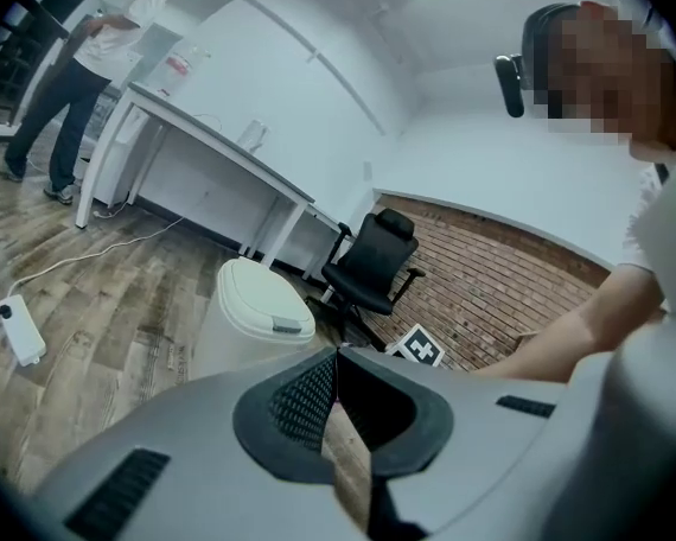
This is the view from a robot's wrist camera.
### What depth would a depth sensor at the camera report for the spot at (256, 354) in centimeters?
Around 31.1 centimetres

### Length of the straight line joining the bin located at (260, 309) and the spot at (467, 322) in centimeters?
Around 136.6 centimetres

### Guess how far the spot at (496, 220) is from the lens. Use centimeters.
Around 109.5 centimetres

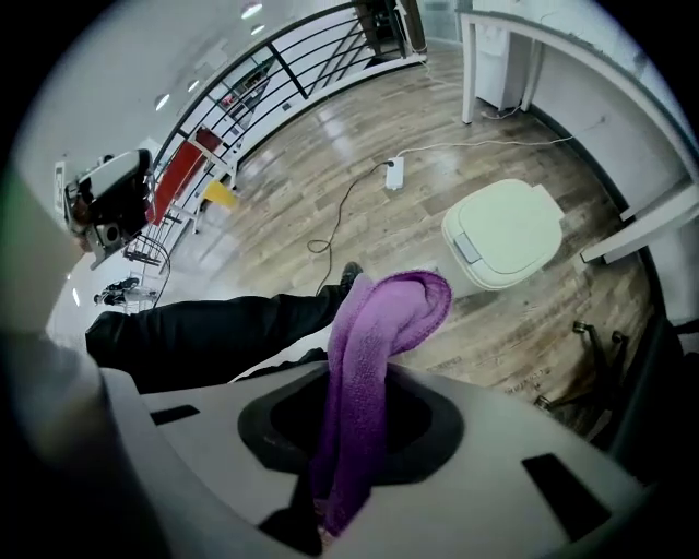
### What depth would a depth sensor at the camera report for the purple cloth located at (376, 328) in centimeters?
Around 9.4 centimetres

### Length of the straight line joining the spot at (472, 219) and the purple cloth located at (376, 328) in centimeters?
Around 34.5 centimetres

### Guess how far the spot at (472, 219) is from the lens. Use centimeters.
Around 29.0 centimetres

